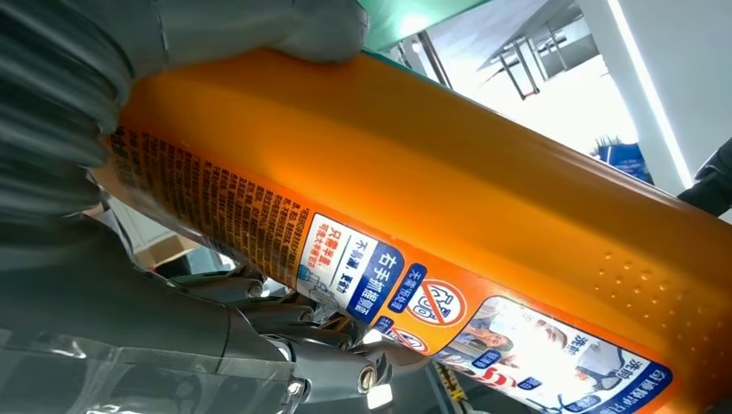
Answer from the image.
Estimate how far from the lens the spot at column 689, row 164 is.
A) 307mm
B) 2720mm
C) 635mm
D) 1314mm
D
